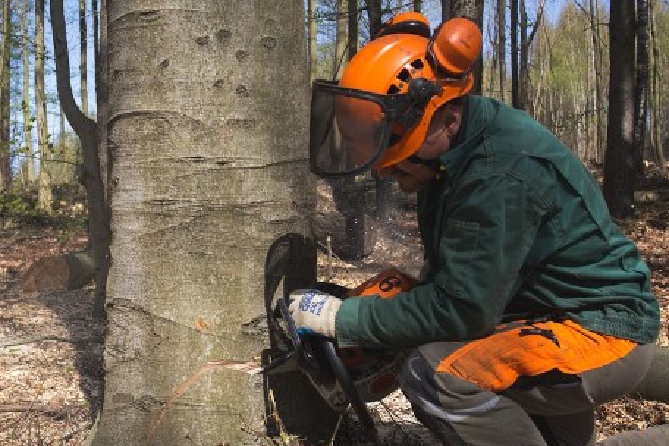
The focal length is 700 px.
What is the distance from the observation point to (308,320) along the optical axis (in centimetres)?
214

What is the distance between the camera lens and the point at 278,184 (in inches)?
92.6

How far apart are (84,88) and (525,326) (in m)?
22.7

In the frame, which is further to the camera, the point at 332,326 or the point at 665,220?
the point at 665,220

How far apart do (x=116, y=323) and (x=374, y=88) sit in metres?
1.19

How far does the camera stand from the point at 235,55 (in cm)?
227

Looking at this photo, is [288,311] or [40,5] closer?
[288,311]

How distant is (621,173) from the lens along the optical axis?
11.7 metres

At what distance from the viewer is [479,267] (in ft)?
6.52

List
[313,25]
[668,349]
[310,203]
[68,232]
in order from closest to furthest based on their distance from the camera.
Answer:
[310,203] → [668,349] → [68,232] → [313,25]

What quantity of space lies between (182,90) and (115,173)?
15.4 inches

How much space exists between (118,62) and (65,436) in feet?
5.15

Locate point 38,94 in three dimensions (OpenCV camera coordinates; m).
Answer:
(-9.26, -4.04, 20.97)

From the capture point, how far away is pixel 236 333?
2323 millimetres

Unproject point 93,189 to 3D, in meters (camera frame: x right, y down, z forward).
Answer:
(-1.86, -0.25, 5.21)

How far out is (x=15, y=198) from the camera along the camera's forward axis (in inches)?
443

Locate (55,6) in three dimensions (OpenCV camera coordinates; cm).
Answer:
(-210, -163, 505)

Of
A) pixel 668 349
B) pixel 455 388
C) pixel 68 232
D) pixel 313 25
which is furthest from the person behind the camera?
pixel 313 25

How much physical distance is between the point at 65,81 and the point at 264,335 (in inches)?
144

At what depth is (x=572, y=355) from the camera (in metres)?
2.07

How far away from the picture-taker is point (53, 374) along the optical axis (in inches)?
150

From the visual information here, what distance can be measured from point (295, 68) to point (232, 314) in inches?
34.1

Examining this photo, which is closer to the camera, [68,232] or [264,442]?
[264,442]
